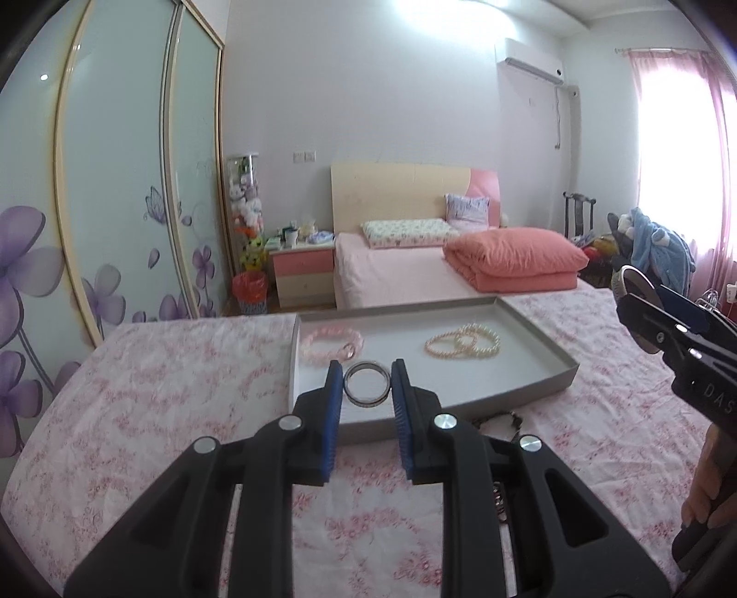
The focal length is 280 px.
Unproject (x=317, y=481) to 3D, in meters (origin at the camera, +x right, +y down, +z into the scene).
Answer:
(-0.013, 0.047, 0.062)

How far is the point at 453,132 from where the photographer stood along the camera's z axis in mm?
2051

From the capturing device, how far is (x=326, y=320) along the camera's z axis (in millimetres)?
408

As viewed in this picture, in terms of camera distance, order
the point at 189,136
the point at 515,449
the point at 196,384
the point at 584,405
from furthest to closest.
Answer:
the point at 189,136
the point at 196,384
the point at 584,405
the point at 515,449

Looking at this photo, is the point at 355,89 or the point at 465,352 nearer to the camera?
the point at 465,352

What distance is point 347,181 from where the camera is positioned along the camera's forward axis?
2050 mm

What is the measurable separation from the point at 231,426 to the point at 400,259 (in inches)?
59.24

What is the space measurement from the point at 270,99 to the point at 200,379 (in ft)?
7.418

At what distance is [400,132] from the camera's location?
2006 millimetres

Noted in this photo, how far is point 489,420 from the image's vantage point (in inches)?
9.95

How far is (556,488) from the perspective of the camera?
0.047 meters

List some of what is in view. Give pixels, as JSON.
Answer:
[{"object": "silver ring bangle", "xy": [367, 390]}]

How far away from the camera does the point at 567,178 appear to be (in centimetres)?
237.5

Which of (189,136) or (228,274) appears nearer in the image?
(189,136)

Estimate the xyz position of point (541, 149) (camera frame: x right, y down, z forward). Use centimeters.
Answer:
(180.3, -156.2, 220.5)

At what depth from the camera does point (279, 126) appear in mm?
1830

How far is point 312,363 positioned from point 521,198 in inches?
111.50

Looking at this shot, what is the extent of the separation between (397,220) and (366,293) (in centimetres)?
115.0
